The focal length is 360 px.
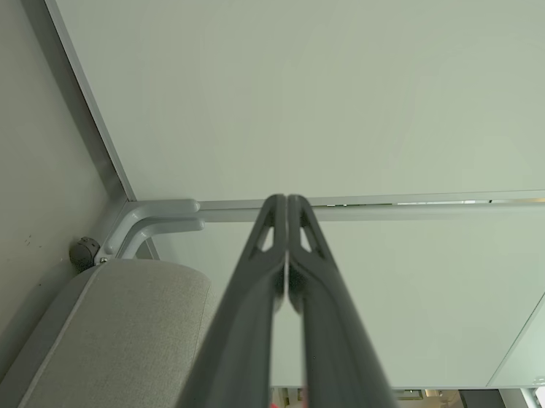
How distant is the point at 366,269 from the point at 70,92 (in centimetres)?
87.6

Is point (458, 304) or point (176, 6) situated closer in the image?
point (176, 6)

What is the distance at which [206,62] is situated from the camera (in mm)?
670

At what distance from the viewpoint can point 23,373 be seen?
542mm

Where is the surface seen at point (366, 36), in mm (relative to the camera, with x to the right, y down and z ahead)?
(169, -301, 623)

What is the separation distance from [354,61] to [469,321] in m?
0.981

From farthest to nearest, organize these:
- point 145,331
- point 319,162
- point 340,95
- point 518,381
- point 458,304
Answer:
point 518,381 → point 458,304 → point 319,162 → point 340,95 → point 145,331

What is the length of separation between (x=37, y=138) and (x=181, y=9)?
373 millimetres

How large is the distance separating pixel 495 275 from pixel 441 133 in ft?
1.782

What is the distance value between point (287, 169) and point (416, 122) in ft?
0.966

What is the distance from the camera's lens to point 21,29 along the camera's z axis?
2.077 ft

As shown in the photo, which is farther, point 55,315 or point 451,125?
point 451,125

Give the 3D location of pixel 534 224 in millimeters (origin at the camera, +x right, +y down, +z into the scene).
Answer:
(670, 53, 901)

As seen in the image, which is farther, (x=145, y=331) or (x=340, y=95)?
(x=340, y=95)

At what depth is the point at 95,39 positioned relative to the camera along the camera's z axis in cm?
65.1

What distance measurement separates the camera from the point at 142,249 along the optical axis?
100.6 cm

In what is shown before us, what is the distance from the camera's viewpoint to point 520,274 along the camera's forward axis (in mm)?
1024

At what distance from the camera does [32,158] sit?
0.670m

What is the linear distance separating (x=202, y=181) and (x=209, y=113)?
183 mm

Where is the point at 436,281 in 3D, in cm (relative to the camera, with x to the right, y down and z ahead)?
(48.3, 22.7, 105.6)

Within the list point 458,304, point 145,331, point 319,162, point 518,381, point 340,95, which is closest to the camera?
point 145,331

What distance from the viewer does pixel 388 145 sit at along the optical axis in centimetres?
77.0

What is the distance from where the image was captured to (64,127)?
29.87 inches
